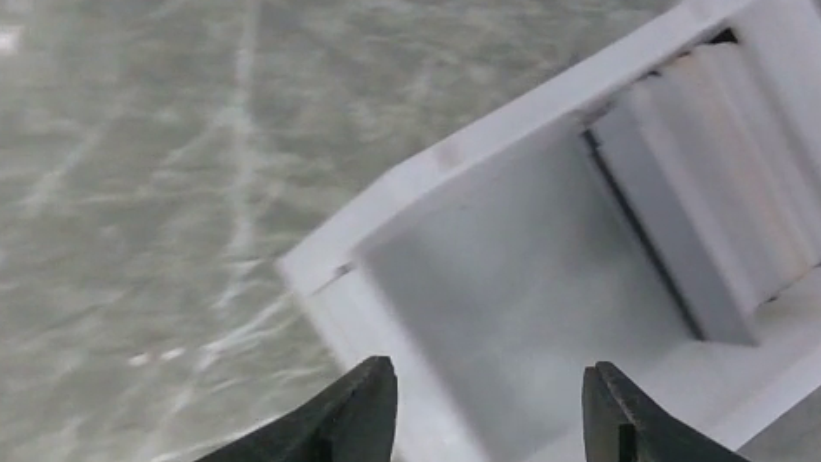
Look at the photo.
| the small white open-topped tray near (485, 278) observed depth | 26.2 centimetres |
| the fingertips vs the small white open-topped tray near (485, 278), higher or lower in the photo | lower |
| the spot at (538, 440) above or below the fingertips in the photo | below |
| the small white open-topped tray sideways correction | 0.9 centimetres to the left |
